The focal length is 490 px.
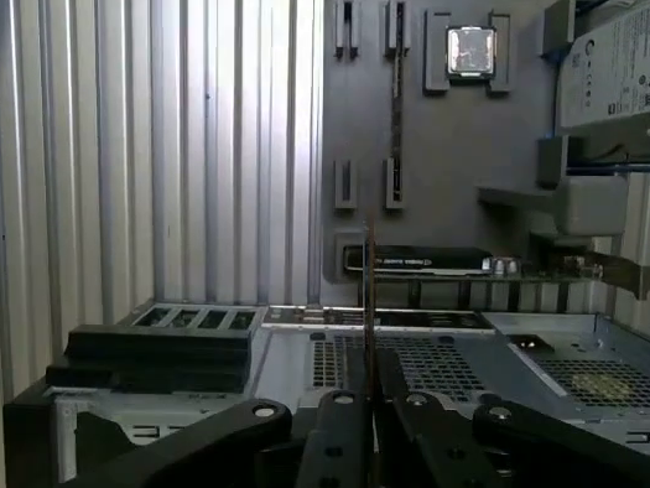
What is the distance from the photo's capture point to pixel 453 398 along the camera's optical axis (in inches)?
9.06

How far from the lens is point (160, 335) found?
243 millimetres

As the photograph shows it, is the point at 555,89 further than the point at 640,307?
No

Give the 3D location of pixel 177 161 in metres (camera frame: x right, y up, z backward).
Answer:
(-0.109, 0.061, -0.362)

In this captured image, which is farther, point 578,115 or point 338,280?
point 338,280

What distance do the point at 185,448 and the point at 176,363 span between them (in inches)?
5.83

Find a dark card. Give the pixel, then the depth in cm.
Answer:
(419, 260), 29.6 cm

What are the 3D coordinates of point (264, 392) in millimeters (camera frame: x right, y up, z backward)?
(-28, -70, -233)

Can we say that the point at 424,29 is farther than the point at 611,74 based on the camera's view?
Yes

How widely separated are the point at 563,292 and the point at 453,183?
0.126 metres

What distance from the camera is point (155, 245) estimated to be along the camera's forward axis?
0.371m

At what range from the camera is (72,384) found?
0.225m

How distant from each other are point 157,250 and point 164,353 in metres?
0.150

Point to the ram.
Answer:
(368, 287)

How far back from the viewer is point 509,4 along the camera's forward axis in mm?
339

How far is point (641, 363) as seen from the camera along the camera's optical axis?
31.3 centimetres

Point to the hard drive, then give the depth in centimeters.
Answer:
(632, 51), 26.4 centimeters

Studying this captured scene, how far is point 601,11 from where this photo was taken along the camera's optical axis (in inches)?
11.46

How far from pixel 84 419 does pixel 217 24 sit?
0.890 ft

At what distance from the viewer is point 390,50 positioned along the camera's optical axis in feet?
1.089
